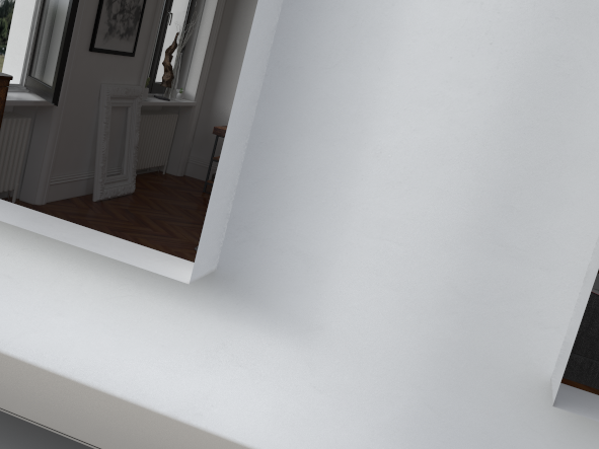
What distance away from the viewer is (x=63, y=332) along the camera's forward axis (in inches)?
145

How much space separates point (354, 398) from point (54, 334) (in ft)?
4.18

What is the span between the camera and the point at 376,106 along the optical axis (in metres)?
3.26

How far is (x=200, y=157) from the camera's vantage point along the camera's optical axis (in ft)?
35.2

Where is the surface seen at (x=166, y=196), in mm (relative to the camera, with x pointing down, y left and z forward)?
(-294, 1375, 9229)

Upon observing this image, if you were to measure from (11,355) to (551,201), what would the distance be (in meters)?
2.27

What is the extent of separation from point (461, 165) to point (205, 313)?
1.13 m

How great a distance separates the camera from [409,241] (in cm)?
329

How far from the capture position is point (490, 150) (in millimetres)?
3188

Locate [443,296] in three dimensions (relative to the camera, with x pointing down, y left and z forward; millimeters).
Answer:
(258, -515, 3292)

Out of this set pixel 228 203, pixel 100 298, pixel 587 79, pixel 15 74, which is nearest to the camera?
pixel 587 79

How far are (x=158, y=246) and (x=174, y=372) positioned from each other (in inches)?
143

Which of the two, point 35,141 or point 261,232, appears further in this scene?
point 35,141

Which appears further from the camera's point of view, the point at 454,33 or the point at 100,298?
the point at 100,298

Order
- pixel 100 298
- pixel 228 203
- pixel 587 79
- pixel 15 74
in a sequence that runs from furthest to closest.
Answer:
pixel 15 74, pixel 100 298, pixel 228 203, pixel 587 79

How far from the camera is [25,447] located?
433 cm

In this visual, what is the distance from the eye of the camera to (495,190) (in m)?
3.20

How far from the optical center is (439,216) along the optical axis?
326cm

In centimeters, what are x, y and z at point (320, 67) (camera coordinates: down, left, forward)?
(-57, -8, 329)

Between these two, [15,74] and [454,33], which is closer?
[454,33]

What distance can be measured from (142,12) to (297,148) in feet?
17.7

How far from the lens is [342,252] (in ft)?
11.0

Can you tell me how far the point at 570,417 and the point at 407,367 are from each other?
0.58 m
